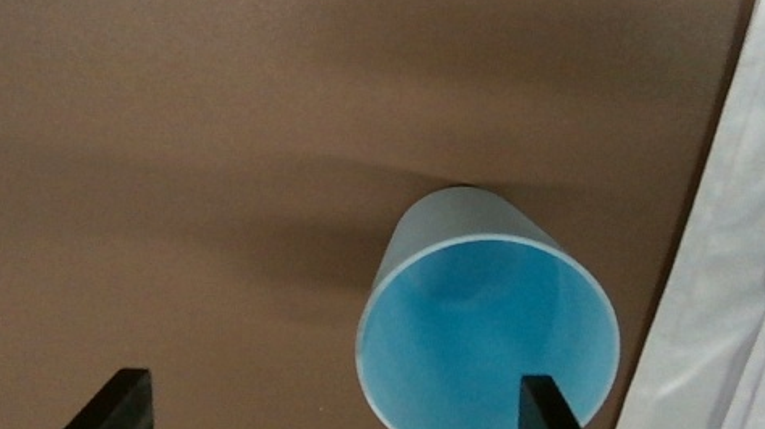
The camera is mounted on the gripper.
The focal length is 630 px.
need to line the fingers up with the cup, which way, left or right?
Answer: Right.
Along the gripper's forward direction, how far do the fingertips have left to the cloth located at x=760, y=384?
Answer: 10.2 cm.
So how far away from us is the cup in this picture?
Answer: 26.5 cm.
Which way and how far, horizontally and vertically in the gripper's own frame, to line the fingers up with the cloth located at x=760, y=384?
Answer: Right by 17.7 cm and down by 4.2 cm.
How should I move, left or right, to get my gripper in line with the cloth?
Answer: Right.
